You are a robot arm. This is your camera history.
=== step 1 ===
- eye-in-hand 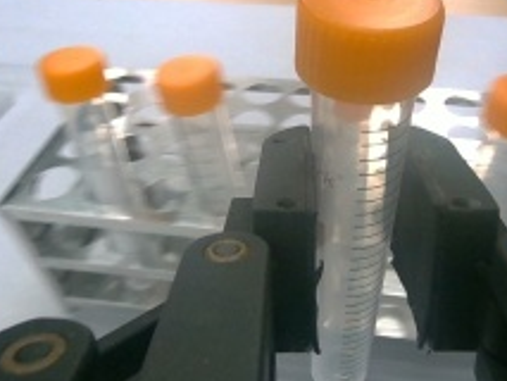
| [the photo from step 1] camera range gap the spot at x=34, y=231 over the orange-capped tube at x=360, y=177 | 14cm |
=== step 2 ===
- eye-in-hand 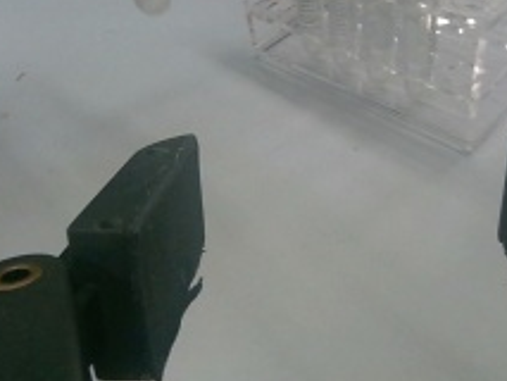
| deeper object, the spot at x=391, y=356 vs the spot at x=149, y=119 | The spot at x=149, y=119 |
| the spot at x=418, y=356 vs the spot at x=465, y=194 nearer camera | The spot at x=418, y=356 |
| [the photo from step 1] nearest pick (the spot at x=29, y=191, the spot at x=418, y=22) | The spot at x=418, y=22 |
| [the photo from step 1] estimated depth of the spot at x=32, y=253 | 23cm |
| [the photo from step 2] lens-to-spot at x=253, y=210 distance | 24cm |
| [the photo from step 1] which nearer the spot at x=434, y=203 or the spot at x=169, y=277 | The spot at x=434, y=203 |
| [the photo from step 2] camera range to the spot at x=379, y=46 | 25cm |
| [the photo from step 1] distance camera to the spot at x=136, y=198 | 21cm |
